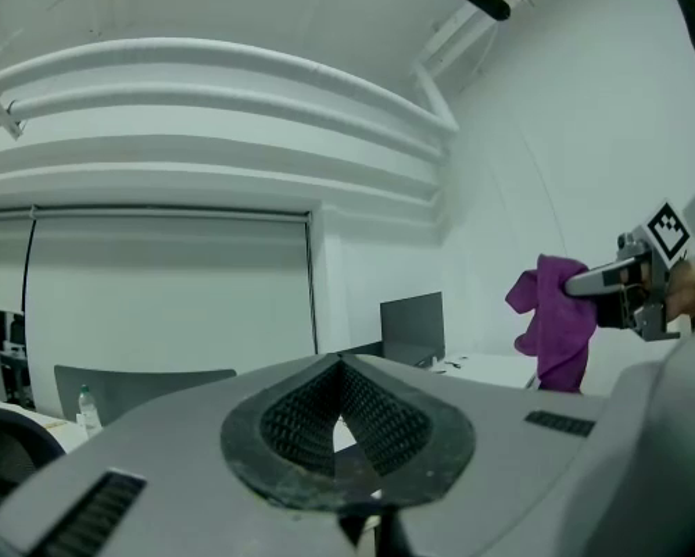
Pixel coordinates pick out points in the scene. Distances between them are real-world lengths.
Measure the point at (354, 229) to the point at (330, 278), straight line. 34.0cm
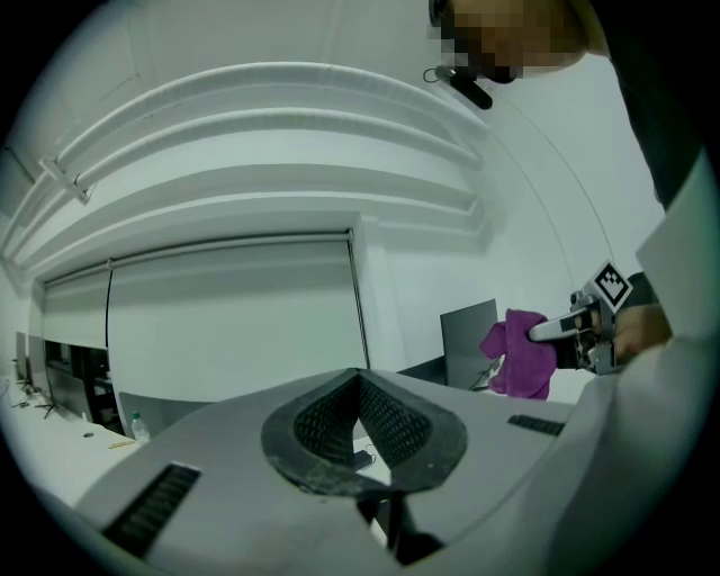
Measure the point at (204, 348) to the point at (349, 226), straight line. 105.0cm
